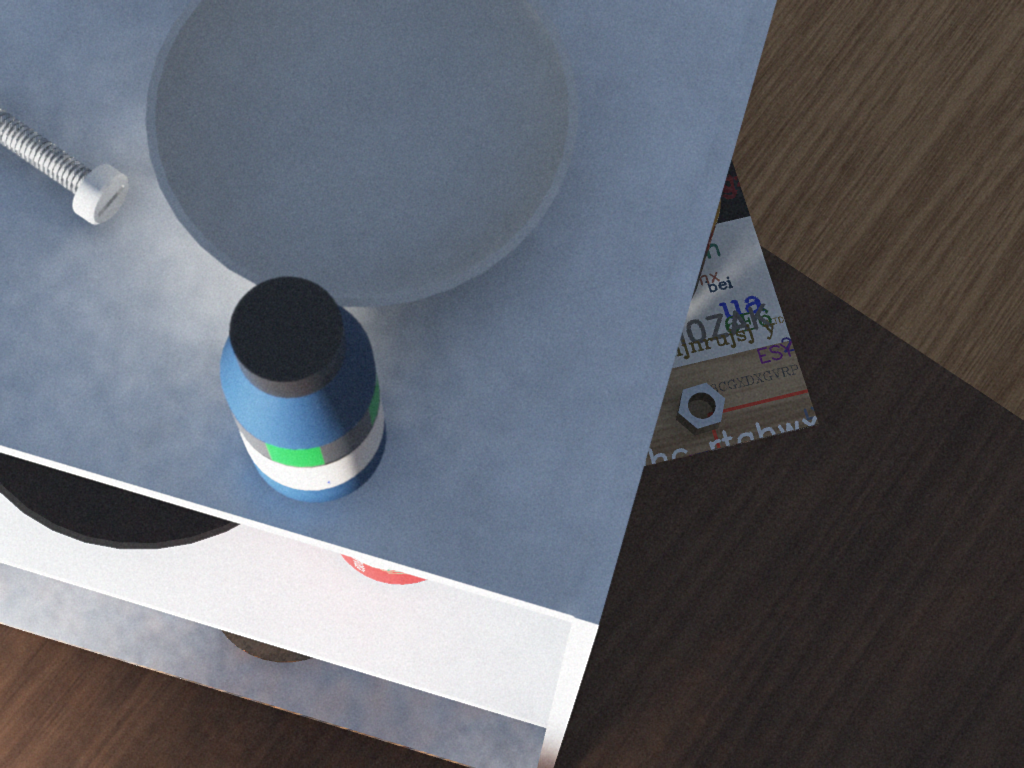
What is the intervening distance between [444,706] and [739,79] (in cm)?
49.1

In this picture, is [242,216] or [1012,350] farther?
[1012,350]

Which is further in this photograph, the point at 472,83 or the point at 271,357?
the point at 472,83

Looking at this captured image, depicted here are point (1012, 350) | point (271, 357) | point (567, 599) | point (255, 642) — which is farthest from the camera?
point (1012, 350)

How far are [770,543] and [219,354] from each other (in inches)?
21.00

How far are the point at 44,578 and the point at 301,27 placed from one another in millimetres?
512

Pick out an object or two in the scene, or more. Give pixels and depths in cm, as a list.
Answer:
- nut (706, 396): 103.5 cm
- bottle (303, 390): 46.0 cm

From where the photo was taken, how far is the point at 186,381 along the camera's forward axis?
0.55m

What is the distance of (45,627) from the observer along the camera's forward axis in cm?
98.3

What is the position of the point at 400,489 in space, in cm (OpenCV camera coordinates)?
(-3.5, 3.3, 54.1)

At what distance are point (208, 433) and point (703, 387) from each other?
1.737ft

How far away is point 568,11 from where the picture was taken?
598 millimetres

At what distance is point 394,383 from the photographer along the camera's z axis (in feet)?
1.81

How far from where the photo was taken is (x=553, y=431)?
0.55 m

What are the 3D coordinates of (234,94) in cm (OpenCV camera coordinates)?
(-9.2, -9.6, 57.3)

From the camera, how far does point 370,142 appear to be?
1.889ft

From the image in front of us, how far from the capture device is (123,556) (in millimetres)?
765

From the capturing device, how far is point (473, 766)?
3.154 ft
